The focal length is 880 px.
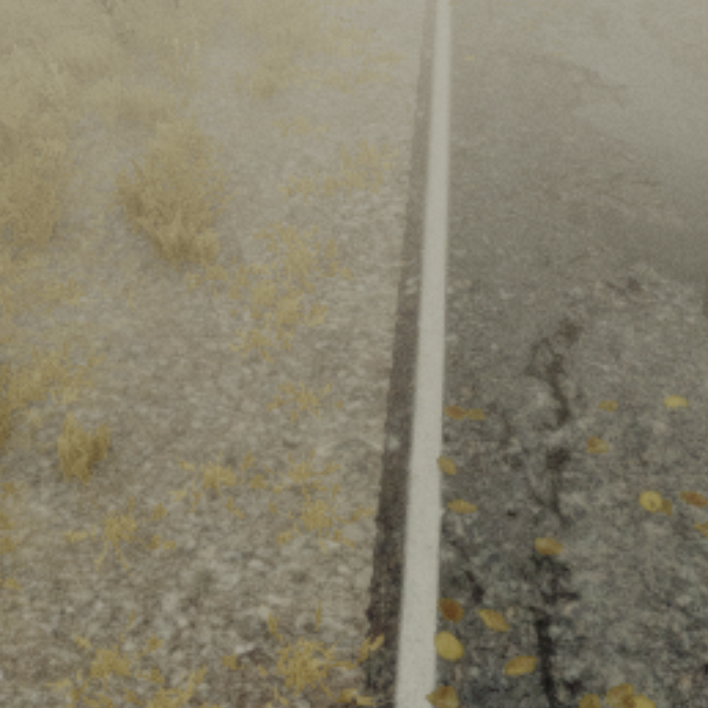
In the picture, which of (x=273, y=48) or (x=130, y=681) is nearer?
(x=130, y=681)

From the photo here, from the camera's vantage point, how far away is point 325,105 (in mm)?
9438

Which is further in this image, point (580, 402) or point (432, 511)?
point (580, 402)

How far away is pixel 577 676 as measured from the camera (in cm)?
380

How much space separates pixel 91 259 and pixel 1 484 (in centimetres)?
251

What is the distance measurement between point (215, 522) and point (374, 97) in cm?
620

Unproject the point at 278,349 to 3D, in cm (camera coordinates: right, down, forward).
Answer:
(-51, 0, 599)

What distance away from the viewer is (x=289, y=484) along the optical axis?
4.95 meters

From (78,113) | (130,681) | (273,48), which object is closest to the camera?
(130,681)

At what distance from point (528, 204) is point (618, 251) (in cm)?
95

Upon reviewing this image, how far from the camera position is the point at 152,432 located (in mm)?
5259

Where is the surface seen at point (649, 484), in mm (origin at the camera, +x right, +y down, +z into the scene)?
(1630, 738, 4788)

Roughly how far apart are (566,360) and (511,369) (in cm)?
38

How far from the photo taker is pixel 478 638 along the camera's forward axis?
3973 mm

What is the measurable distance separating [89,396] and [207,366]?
2.55ft

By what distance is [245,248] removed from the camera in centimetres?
704

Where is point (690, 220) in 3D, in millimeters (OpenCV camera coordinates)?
(2725, -1038, 7237)

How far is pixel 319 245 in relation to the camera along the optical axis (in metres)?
7.04

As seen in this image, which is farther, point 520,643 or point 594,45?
point 594,45

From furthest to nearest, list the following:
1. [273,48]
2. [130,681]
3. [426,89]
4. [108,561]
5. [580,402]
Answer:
[273,48], [426,89], [580,402], [108,561], [130,681]

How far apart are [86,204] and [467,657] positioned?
17.1 ft

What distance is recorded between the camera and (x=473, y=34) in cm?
1096

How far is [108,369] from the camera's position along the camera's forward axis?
573cm
